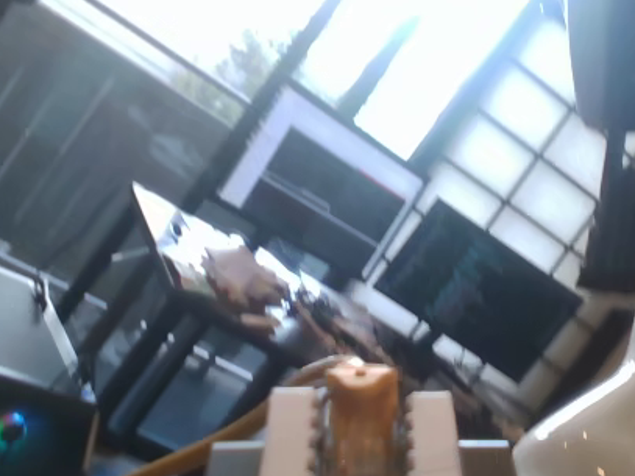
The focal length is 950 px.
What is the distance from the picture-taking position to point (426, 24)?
10.139 feet

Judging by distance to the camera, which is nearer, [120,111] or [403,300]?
[403,300]

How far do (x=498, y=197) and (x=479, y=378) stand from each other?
628 mm

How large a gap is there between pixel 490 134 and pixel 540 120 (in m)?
0.182

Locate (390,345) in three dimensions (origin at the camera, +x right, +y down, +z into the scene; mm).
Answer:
(203, 298, 2642)

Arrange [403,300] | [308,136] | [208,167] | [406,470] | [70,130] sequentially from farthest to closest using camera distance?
1. [70,130]
2. [208,167]
3. [403,300]
4. [308,136]
5. [406,470]

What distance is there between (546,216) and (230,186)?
4.700 feet

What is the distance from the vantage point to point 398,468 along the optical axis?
12.3 centimetres

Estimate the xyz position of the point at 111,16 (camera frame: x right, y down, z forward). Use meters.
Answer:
(-0.638, -0.689, 2.992)

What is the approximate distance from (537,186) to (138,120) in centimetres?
136.7

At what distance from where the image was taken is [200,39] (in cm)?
306.7

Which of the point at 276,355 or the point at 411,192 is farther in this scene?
the point at 411,192

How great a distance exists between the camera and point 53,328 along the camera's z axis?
78.53 inches

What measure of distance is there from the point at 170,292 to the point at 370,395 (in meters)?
1.855

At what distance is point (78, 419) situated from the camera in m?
1.777

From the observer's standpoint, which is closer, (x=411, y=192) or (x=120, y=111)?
(x=411, y=192)

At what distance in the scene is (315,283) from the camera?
2556mm

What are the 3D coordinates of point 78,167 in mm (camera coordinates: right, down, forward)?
(-762, -226, 3110)

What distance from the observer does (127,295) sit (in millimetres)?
2628

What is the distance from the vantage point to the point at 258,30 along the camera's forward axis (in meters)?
3.077

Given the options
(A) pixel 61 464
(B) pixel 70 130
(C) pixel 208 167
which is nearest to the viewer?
(A) pixel 61 464

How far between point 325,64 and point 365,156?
83.1 centimetres

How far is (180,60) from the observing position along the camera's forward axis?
3.065m
